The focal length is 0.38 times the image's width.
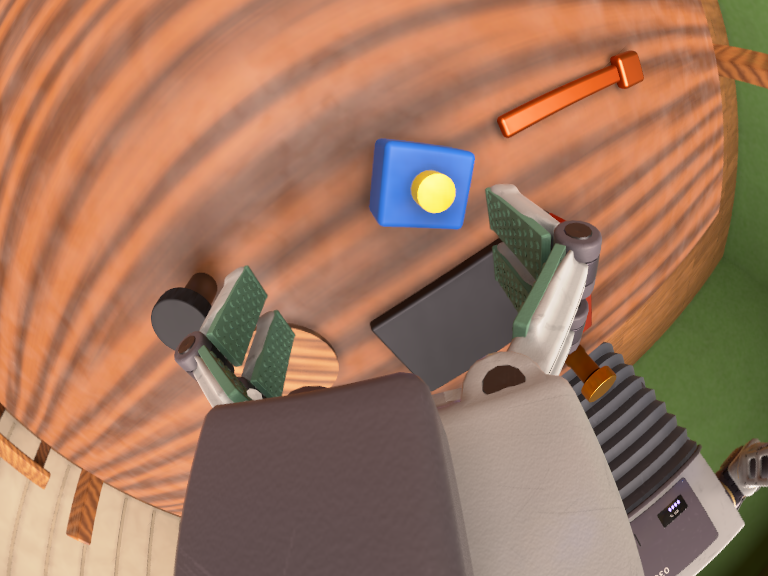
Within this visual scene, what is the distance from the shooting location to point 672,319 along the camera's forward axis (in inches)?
90.34

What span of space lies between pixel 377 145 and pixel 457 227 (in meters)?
0.070

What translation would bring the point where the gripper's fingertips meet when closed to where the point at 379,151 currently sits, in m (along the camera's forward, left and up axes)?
(0.017, -0.001, 0.069)

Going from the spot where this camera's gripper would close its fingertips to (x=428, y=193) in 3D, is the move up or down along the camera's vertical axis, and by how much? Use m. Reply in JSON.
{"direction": "up", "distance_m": 0.041}

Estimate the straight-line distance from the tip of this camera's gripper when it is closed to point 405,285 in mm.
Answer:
96

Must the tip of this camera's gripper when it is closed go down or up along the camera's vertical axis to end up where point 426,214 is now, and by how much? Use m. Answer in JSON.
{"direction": "up", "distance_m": 0.034}

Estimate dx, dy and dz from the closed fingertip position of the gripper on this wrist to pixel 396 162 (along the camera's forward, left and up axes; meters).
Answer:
(0.009, -0.010, 0.058)

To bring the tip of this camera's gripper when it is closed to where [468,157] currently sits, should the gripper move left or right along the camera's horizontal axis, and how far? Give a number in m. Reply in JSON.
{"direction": "right", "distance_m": 0.052}

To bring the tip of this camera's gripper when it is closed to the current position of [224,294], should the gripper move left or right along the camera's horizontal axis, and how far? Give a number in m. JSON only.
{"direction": "left", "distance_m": 0.064}

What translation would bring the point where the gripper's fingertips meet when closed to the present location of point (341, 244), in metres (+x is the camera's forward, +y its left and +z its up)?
(0.064, 0.026, 0.022)

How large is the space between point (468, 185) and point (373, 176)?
0.191ft

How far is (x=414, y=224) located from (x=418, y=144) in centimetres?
4.7

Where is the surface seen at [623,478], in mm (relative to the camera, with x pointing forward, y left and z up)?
(312, -431, -343)

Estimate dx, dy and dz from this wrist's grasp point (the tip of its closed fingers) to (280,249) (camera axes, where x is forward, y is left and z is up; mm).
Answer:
(56, 68, 18)

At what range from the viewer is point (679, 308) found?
222.8 centimetres

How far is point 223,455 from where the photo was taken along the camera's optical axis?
0.086ft

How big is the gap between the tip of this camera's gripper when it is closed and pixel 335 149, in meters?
0.087

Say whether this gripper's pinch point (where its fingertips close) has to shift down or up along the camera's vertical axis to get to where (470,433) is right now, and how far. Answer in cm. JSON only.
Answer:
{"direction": "down", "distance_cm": 3.1}

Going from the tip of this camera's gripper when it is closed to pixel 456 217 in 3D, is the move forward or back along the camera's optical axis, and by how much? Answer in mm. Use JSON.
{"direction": "forward", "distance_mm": 33}

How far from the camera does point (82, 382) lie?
204mm
